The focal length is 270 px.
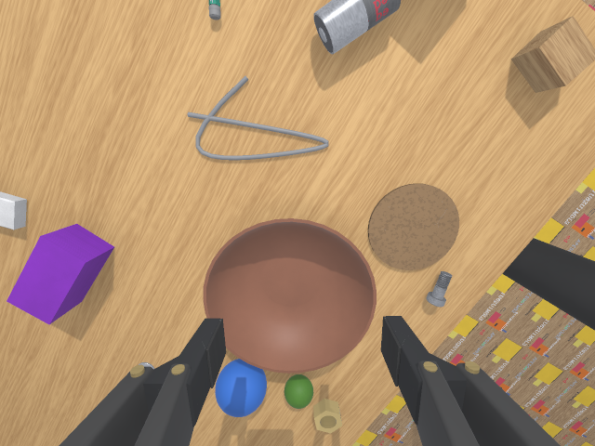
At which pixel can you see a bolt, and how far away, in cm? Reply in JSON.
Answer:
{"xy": [440, 290], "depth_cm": 29.1}

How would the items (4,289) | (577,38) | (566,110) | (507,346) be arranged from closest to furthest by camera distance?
(577,38)
(566,110)
(4,289)
(507,346)

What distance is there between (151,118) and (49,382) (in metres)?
0.35

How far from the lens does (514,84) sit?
0.25 m

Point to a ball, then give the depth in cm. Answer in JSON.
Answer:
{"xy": [240, 388], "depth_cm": 28.2}

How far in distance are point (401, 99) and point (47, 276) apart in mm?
369

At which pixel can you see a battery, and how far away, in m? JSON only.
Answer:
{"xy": [350, 19], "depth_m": 0.211}

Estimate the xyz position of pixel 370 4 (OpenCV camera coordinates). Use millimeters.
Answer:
(55, -166, 208)

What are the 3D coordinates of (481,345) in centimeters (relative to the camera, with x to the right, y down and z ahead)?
(81.2, 54.1, 121.2)

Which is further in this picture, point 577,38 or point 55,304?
point 55,304

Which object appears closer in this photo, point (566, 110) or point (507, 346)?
point (566, 110)

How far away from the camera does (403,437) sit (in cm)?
135.4

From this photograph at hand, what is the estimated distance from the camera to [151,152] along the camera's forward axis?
0.27 metres

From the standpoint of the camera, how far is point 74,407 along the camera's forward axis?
351mm

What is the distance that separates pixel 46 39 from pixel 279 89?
0.21m

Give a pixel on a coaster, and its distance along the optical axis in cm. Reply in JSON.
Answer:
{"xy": [413, 227], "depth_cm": 28.3}

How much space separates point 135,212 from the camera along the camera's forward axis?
0.28 m

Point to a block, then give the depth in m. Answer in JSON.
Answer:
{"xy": [59, 272], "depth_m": 0.256}

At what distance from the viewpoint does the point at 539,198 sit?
0.916 ft

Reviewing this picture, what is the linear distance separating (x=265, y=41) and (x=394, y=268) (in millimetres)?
257

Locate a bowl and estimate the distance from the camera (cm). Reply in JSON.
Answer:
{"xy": [290, 295], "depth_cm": 30.4}

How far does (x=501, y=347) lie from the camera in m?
1.22

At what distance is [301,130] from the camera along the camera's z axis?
262 mm
